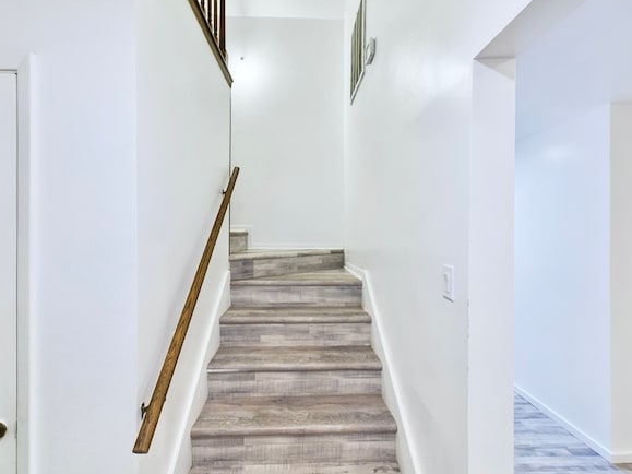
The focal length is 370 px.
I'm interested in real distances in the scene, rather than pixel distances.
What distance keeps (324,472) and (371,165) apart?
176 centimetres

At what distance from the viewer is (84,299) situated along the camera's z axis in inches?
44.0

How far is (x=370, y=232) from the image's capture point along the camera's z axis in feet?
8.09

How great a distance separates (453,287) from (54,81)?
54.9 inches

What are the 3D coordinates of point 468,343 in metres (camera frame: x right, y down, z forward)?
(0.44, 0.31, 1.09)

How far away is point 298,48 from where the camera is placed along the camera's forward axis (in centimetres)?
385

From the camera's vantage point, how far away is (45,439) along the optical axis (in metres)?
1.13

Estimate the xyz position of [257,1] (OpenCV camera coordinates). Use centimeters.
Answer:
(-61, -244, 372)

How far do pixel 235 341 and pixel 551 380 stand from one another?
2.63 meters

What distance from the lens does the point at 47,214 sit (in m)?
1.10

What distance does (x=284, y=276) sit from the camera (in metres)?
2.88

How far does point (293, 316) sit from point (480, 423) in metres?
1.37

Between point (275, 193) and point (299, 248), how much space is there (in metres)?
0.63

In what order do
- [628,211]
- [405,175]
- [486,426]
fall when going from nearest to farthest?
[486,426], [405,175], [628,211]

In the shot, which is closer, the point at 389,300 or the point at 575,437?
the point at 389,300

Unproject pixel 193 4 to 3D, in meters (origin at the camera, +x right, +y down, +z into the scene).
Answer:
(-0.54, -1.02, 1.58)

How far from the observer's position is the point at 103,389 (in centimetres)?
114

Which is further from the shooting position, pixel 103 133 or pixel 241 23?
pixel 241 23

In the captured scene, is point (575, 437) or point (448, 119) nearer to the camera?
point (448, 119)

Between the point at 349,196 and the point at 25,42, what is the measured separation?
267 centimetres

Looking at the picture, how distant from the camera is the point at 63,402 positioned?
113 centimetres

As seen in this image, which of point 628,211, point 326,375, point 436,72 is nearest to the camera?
point 436,72

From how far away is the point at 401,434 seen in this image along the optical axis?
1685 mm
